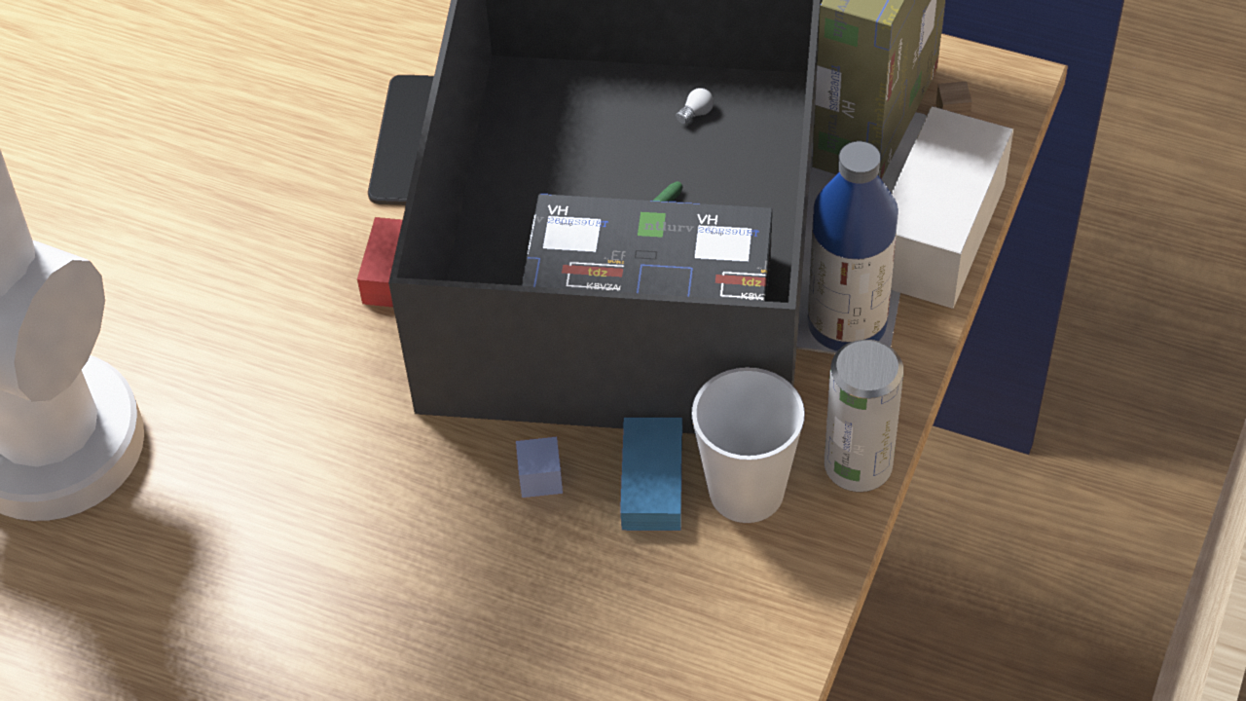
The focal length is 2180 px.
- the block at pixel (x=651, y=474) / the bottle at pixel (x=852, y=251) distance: 0.2m
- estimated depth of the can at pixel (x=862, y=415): 1.6m
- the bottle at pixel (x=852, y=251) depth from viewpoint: 1.7m
